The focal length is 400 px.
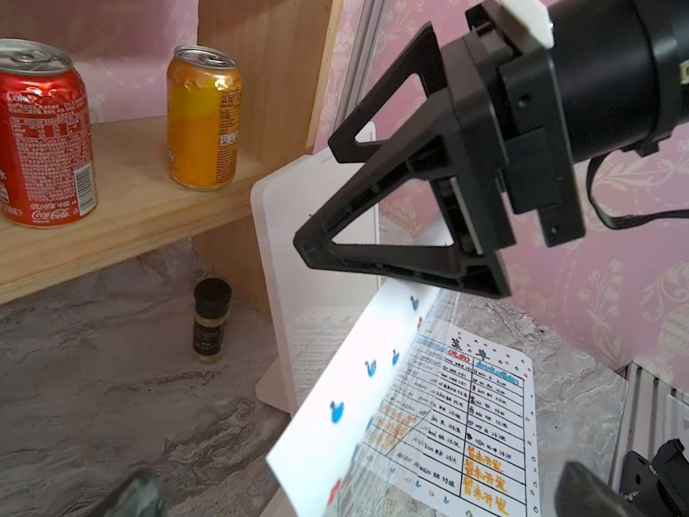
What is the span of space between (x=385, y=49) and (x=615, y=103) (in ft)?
2.598

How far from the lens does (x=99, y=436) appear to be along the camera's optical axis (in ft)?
1.406

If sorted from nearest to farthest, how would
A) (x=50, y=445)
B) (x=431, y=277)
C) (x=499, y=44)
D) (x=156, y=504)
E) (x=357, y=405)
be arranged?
(x=156, y=504) < (x=499, y=44) < (x=431, y=277) < (x=357, y=405) < (x=50, y=445)

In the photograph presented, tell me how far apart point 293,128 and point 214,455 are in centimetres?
34.1

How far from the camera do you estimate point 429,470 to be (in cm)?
48.5

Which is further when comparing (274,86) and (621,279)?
(621,279)

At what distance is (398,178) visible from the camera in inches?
5.00

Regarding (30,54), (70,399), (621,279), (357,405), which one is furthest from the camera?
(621,279)

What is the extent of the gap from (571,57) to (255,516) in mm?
440

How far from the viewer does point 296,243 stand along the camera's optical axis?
158 millimetres

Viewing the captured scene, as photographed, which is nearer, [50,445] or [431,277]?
[431,277]

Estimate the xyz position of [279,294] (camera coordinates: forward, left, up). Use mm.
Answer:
(342, 54, -28)

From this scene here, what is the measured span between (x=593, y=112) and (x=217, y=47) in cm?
45.2

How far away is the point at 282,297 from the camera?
345 mm

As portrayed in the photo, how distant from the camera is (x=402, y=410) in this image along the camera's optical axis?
54.1cm

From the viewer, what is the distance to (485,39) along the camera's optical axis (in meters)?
0.137

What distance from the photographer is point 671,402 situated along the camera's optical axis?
68.1cm

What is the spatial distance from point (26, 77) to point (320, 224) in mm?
238

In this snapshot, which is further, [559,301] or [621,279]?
[559,301]

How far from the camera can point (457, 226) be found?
136mm

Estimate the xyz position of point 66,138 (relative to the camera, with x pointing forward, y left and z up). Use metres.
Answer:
(0.290, 0.193, 0.078)

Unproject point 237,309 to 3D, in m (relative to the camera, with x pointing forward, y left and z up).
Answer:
(0.601, 0.156, -0.070)

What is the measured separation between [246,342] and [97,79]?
0.356 meters
